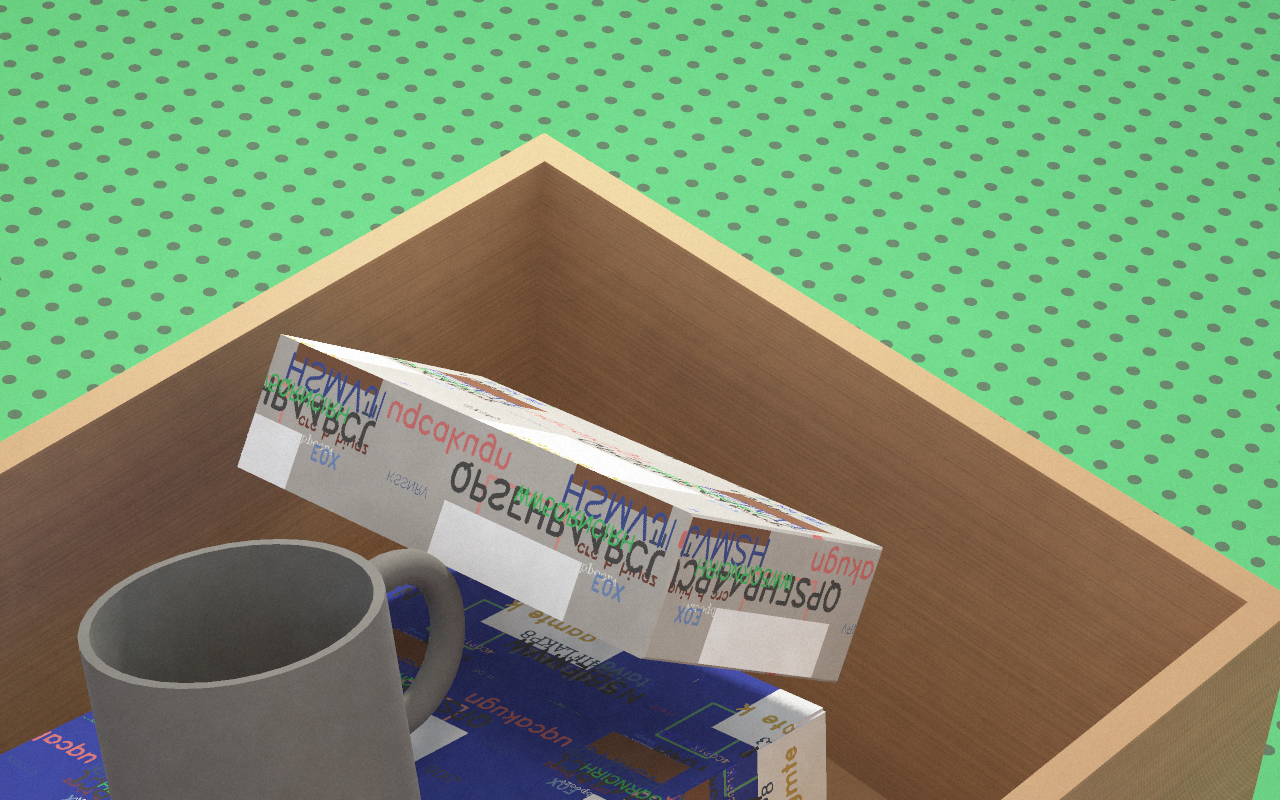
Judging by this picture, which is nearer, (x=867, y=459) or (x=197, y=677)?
(x=197, y=677)

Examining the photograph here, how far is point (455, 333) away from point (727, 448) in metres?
0.10

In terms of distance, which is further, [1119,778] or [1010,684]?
[1010,684]

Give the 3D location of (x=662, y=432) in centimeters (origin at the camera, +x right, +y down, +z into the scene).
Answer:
(0.7, 1.1, 119.8)

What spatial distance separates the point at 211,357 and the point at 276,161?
0.36m

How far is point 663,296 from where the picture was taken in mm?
1165

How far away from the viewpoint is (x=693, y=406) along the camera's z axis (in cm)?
118.0

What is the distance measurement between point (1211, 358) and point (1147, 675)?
330mm

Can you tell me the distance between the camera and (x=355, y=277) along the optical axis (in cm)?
113.1

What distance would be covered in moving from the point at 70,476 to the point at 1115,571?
30.6 centimetres

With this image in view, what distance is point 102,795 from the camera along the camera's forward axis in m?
1.03

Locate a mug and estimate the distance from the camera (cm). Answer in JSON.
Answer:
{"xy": [279, 715], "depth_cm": 93.4}

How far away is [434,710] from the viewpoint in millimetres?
1023

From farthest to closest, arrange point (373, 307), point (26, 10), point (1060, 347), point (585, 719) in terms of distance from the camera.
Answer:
1. point (26, 10)
2. point (1060, 347)
3. point (373, 307)
4. point (585, 719)

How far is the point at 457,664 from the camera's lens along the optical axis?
3.363 ft

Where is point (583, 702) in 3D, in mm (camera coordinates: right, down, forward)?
(-16, 88, 1074)

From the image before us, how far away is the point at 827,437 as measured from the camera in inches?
44.86

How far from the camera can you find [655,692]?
107.8cm
